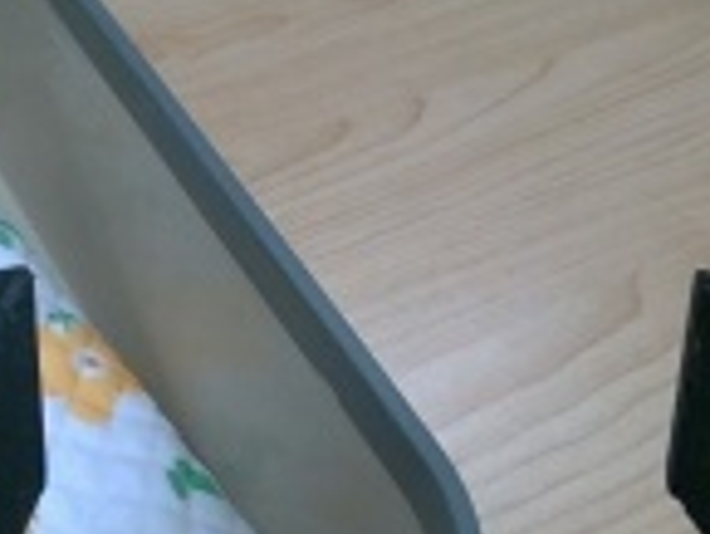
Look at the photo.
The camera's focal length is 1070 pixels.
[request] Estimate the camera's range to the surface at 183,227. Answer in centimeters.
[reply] approx. 22.3 centimeters
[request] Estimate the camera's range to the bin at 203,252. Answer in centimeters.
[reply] approx. 22.0 centimeters
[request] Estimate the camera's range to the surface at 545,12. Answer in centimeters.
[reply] approx. 43.5 centimeters
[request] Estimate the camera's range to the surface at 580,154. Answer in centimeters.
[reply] approx. 38.2 centimeters
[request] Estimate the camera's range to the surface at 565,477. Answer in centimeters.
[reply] approx. 29.1 centimeters
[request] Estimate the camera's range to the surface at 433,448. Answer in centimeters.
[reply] approx. 17.9 centimeters
